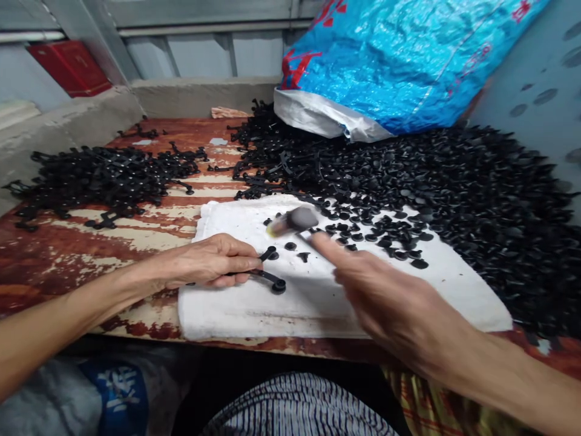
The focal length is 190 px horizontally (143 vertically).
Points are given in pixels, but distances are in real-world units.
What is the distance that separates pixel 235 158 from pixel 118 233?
337mm

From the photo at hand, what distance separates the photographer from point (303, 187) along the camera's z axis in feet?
1.265

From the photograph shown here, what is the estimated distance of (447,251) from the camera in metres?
0.287

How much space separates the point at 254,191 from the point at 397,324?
31.1cm

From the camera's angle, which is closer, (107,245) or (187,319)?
(187,319)

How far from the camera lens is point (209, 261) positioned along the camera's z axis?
161mm

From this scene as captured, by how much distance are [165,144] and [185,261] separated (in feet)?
1.803

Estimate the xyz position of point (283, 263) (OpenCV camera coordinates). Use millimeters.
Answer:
(-10, 79, 249)

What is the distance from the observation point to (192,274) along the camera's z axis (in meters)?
0.152

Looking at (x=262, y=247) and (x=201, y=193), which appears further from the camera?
(x=201, y=193)

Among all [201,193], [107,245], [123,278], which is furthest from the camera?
[201,193]

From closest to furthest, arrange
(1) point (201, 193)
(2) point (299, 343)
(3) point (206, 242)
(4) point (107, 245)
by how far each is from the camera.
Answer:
(3) point (206, 242)
(2) point (299, 343)
(4) point (107, 245)
(1) point (201, 193)

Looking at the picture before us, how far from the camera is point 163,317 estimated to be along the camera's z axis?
0.655ft

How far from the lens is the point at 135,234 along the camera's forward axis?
0.275 meters

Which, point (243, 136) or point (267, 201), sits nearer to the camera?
point (267, 201)

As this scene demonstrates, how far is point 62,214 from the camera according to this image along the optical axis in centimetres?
28.6

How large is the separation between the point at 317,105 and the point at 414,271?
1.271 feet

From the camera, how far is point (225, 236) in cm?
19.5

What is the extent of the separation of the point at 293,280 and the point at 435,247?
0.203m

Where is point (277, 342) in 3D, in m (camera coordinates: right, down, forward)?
(-0.015, 0.177, 0.200)

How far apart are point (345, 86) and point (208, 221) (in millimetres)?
402

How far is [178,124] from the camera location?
0.586 m

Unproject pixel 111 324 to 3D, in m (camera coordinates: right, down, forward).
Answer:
(-0.210, 0.166, 0.188)
